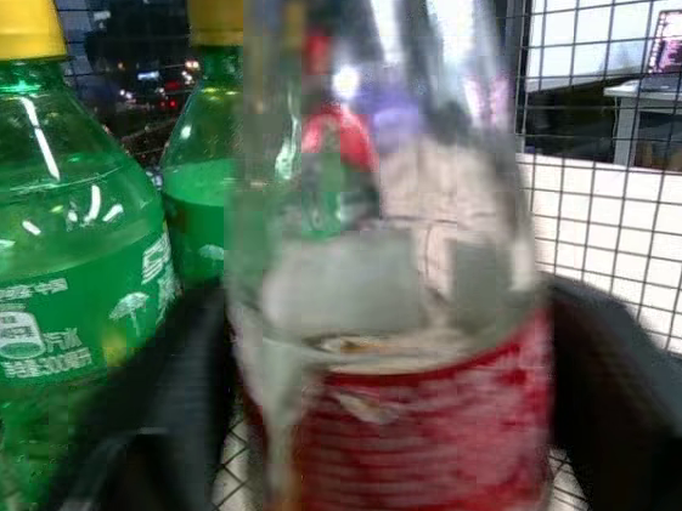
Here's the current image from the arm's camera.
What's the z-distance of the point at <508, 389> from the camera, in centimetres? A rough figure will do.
about 6 cm
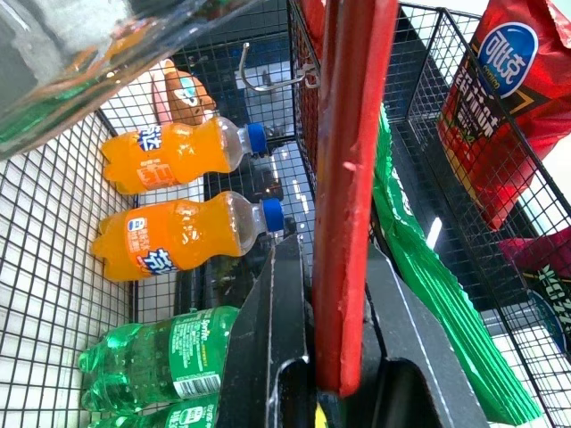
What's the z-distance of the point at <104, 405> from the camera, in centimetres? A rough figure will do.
about 24 cm
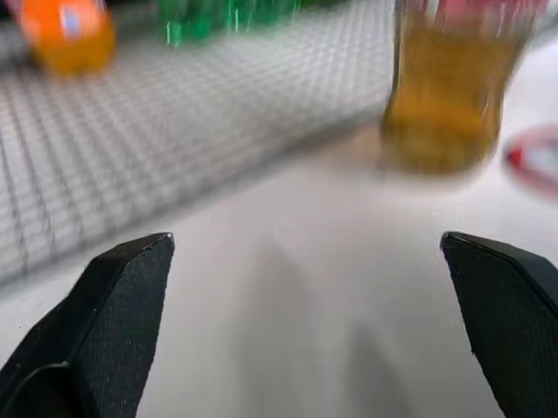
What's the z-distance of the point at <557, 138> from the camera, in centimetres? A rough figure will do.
about 20 cm
